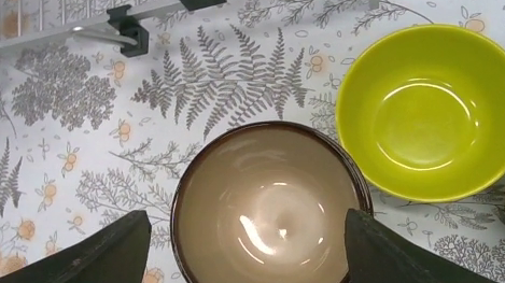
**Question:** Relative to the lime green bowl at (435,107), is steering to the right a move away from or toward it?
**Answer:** toward

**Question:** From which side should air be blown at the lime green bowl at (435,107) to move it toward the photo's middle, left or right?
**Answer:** right

